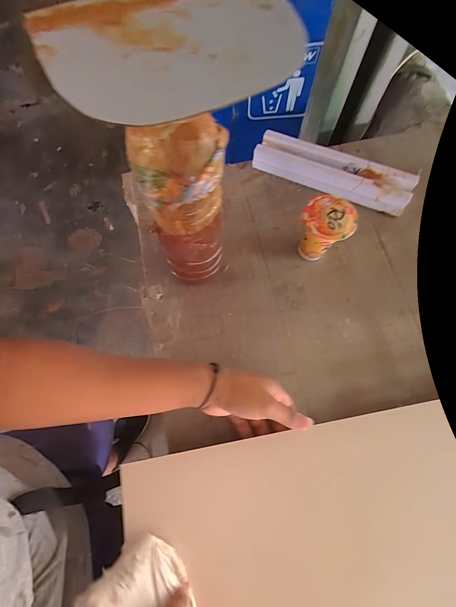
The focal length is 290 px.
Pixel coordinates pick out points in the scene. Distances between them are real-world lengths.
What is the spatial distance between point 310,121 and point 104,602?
0.787 m

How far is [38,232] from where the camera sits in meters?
1.460

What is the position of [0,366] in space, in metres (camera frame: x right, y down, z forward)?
(-0.208, 0.057, 0.265)

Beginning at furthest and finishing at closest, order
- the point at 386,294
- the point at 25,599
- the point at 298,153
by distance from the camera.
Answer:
the point at 298,153 → the point at 386,294 → the point at 25,599

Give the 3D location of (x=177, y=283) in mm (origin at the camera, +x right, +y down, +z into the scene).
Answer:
(-82, -32, 468)

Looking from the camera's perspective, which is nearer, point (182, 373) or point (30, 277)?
point (182, 373)

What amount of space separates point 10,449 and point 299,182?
614 millimetres

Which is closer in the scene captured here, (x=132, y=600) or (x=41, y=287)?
(x=132, y=600)

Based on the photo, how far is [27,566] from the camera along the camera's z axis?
0.245 m

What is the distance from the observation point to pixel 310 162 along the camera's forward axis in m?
0.517

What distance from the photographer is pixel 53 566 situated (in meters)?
0.295

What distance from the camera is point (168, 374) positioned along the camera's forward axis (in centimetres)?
30.9

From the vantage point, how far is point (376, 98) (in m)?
0.535

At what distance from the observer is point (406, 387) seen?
1.354 feet

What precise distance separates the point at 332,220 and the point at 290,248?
0.343 ft

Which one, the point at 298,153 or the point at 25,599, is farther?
the point at 298,153

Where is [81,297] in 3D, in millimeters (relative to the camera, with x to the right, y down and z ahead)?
(-687, -28, 1357)

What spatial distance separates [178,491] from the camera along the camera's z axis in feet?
1.154

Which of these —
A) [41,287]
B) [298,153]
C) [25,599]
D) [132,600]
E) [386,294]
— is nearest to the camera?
[25,599]

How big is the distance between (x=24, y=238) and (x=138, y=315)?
729 mm

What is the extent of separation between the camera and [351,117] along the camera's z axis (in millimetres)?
563

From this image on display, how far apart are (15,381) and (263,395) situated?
0.797 feet

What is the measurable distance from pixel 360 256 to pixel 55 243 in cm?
146.8
